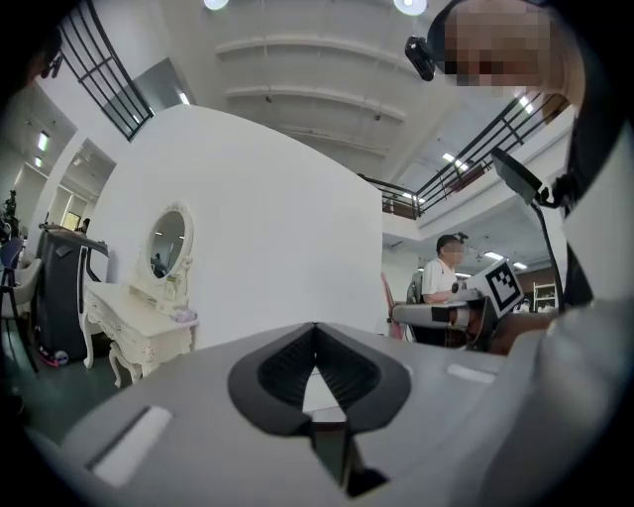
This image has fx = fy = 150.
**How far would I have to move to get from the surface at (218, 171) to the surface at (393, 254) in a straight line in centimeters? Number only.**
443.9

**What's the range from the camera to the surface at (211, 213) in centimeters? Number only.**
102.8

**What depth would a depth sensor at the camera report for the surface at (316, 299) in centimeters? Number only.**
96.8

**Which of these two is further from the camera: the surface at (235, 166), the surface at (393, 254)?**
surface at (393, 254)

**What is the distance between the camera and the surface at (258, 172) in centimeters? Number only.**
114.9

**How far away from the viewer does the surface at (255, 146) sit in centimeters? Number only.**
122.1

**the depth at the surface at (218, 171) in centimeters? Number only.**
111.9

